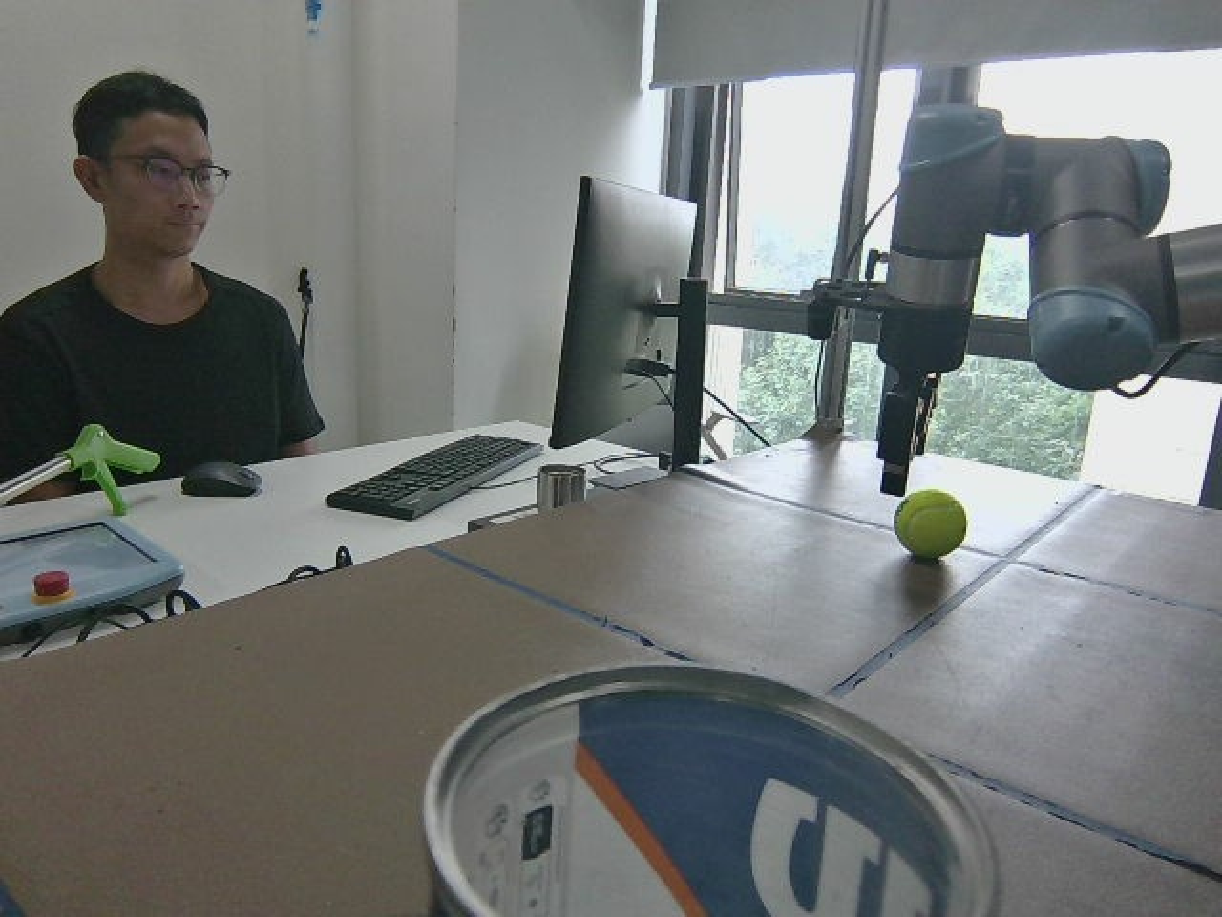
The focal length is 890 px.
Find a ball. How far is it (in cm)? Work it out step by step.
Location: (930, 520)
Edges: (929, 490), (929, 558)
Size in the image = 558 - 490 = 68 px
Physical size: about 6.5 cm
Depth = focal length * physical size / size in the image = 890 * 6.5 / 68 = 85.1 cm
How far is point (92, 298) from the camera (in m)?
1.336
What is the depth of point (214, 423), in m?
1.417
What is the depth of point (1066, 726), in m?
0.562
